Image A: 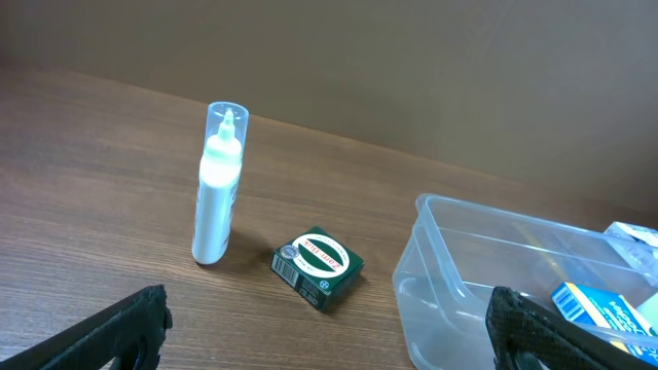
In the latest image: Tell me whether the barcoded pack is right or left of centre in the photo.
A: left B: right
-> B
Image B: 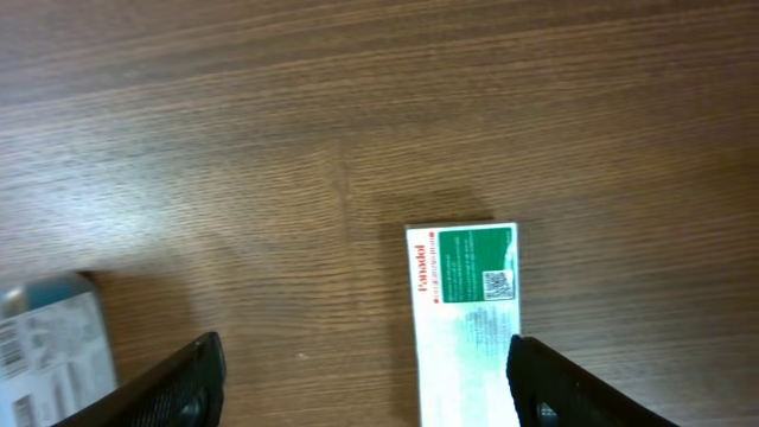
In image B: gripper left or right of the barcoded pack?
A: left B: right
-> B
